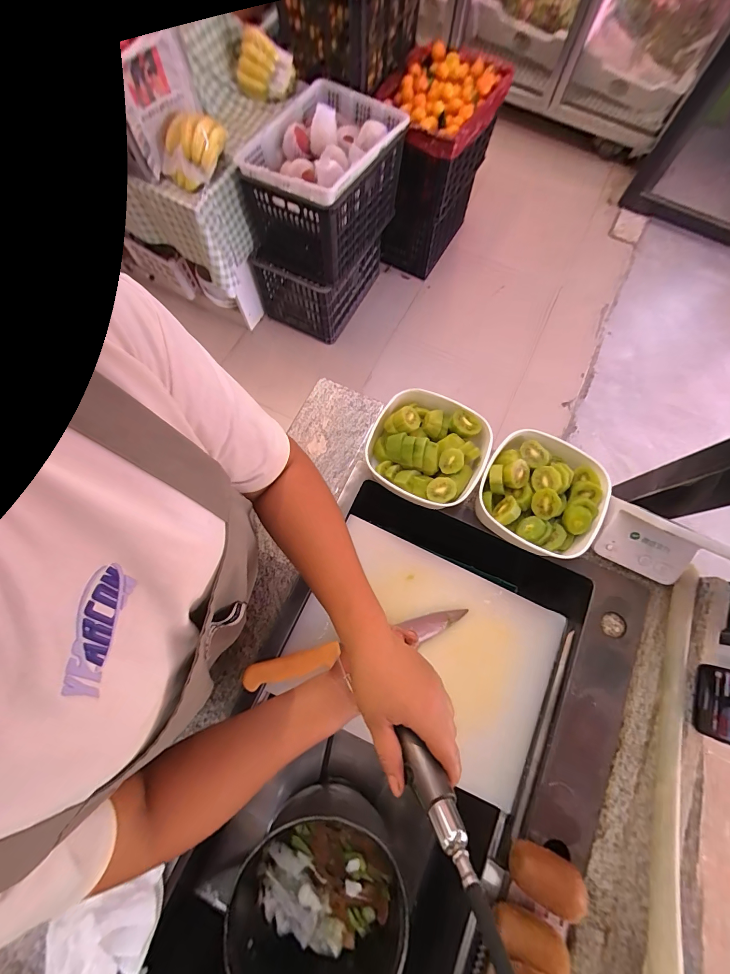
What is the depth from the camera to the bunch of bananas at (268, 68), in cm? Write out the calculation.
Opposite edges: (258, 27), (258, 100)
Physical span across the line of sight ≈ 23.6 cm
Span in the image = 100 - 27 = 73 px
Focal length ≈ 360 px
Depth = focal length * physical span / span in the image = 360 * 23.6 / 73 = 116.4 cm
